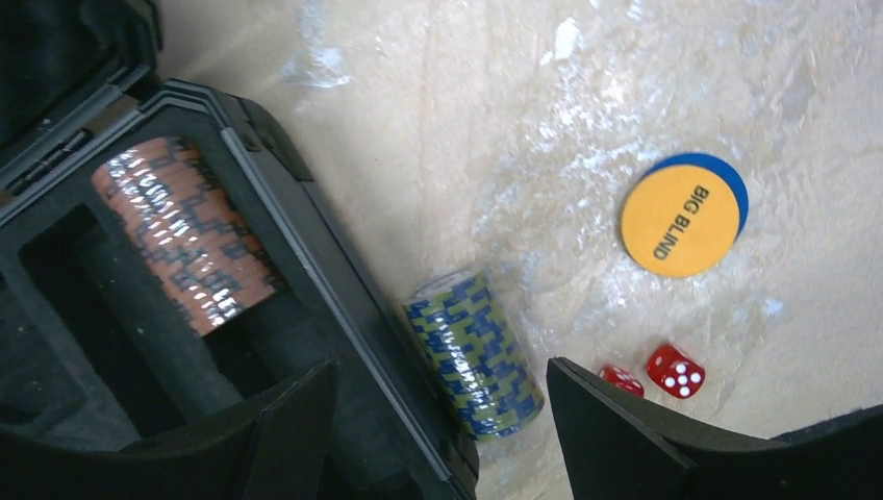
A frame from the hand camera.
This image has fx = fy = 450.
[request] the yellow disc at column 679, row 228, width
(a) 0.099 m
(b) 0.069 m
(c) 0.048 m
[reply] c
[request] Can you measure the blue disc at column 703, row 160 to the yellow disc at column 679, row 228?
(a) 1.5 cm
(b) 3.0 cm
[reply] b
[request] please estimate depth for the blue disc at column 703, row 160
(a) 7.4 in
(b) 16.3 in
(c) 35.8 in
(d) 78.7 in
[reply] a
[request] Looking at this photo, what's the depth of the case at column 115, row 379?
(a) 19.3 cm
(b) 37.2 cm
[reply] a
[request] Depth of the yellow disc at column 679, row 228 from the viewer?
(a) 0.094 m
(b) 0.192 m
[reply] b
